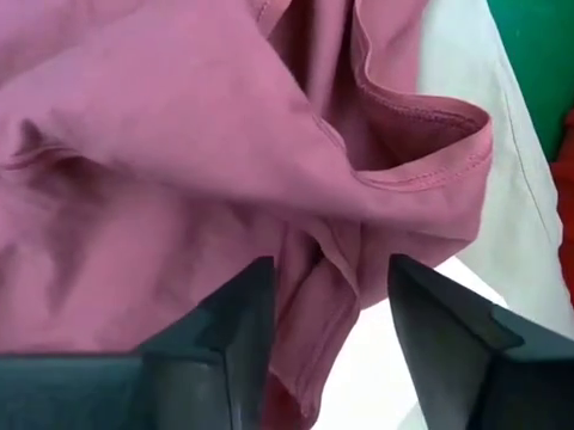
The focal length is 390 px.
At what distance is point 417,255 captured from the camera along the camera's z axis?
11.3cm

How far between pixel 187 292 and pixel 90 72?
6.5cm

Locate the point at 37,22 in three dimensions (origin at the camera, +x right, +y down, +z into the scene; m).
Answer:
(-0.065, -0.050, 0.101)

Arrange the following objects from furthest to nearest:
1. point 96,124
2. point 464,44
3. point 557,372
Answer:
point 464,44
point 96,124
point 557,372

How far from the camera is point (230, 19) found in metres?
0.094

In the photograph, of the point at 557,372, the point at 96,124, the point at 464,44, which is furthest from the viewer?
the point at 464,44

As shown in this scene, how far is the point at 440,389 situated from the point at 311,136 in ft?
0.204

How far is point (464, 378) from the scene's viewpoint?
67 mm

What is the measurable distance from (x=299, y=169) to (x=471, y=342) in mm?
53

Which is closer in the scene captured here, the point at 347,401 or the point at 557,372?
the point at 557,372

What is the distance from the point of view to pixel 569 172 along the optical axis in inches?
8.42

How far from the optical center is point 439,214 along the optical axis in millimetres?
97

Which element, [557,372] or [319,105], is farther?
[319,105]

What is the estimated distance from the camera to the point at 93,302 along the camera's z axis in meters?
0.110

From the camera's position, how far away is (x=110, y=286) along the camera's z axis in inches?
4.37

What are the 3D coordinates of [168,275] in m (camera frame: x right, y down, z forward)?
(-0.036, 0.018, 0.116)

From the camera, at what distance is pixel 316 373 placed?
11.5 cm

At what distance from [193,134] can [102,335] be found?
2.56 inches

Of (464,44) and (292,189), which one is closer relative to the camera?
(292,189)

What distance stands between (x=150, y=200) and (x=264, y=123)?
43 mm

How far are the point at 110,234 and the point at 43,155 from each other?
0.087 feet

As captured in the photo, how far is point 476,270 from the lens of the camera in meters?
0.164

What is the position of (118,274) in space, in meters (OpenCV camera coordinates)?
(-0.048, 0.017, 0.112)
